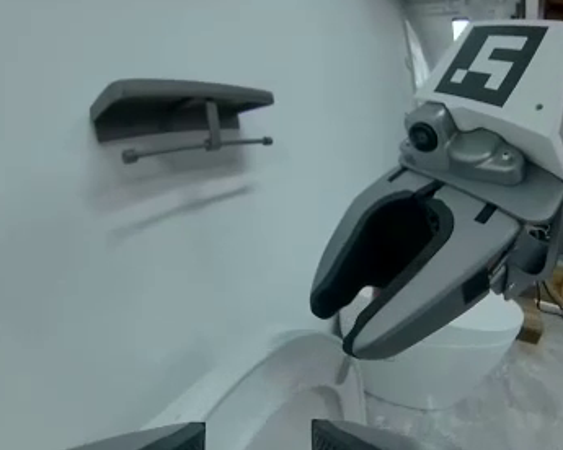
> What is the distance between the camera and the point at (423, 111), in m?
0.132 metres
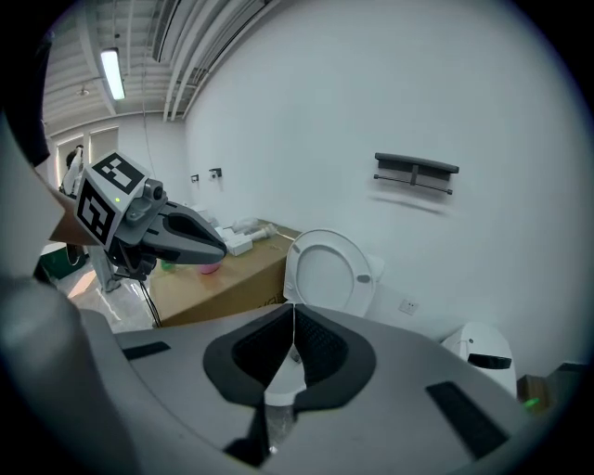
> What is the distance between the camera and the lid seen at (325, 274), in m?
0.524 metres
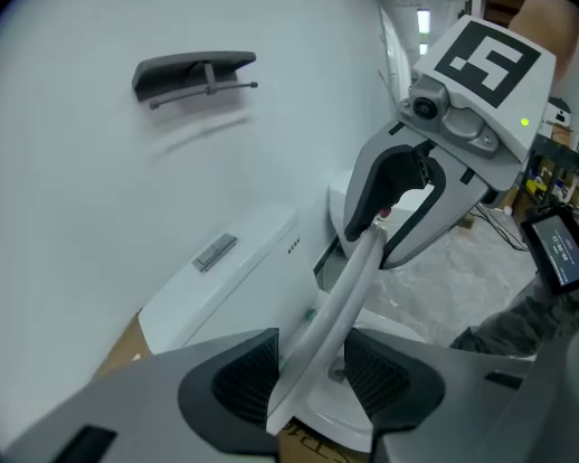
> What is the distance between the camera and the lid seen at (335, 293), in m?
0.094 metres
